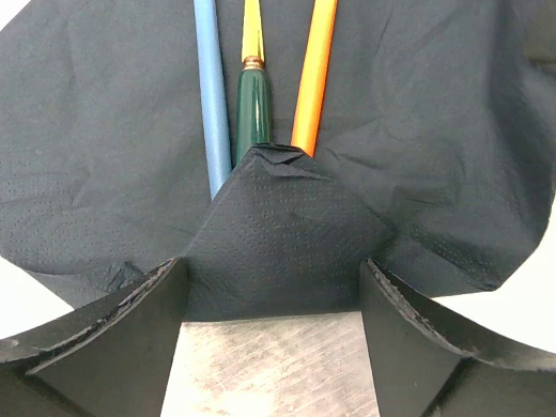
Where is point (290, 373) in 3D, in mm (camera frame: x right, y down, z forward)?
(5, 60, 151)

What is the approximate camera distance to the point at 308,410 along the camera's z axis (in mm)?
150

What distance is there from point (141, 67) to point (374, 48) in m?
0.087

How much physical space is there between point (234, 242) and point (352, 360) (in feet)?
0.200

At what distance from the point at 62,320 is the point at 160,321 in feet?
0.108

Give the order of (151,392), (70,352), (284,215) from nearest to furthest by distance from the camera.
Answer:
(70,352), (151,392), (284,215)

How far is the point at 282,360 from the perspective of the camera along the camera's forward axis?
152 mm

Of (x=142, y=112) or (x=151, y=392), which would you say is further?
(x=142, y=112)

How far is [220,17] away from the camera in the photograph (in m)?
0.158

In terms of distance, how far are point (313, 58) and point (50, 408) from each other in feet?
0.422

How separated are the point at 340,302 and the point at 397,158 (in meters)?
0.056

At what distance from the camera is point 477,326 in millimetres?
87

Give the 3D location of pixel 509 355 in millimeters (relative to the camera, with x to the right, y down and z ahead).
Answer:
(38, 24, 67)

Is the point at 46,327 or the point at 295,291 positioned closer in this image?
the point at 46,327

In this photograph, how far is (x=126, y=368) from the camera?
0.310 feet

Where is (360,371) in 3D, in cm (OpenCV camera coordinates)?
(3.0, 5.9, 15.0)

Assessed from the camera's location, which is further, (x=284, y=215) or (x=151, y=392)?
(x=284, y=215)

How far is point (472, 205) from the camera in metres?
0.152

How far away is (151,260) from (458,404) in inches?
4.66

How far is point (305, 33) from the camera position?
0.514 ft

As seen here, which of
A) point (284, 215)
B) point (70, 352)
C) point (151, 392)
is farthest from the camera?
point (284, 215)

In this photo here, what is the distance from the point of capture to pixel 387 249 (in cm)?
15.1

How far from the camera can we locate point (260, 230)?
0.144 meters
